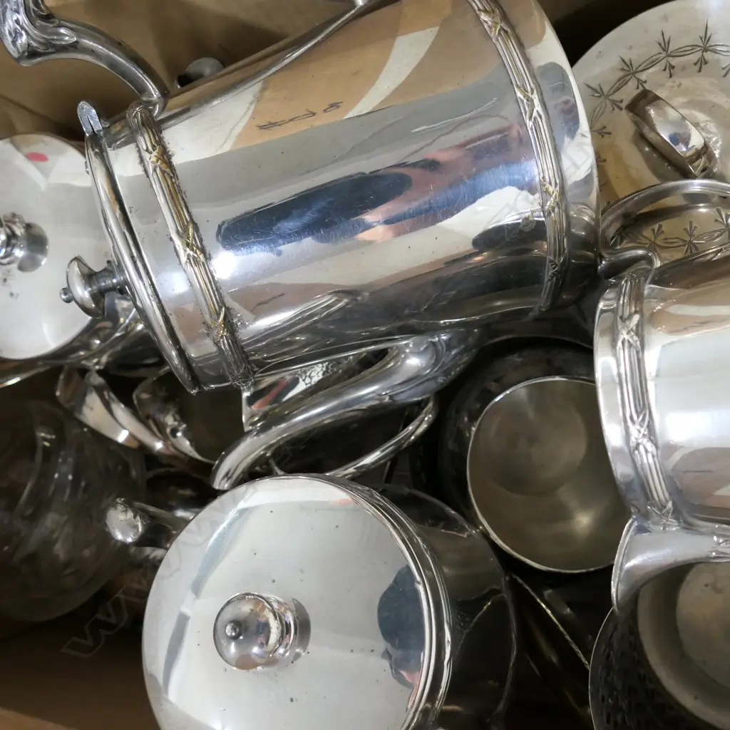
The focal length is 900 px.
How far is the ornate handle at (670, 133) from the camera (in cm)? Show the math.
Opposite edges: (632, 97), (711, 176)
True size ≈ 5.6 cm
Apparent size = √((711 − 632)² + (176 − 97)²) = 112 px
Distance = focal length × true size ÷ apparent size = 900 × 5.6 ÷ 112 = 45.0 cm
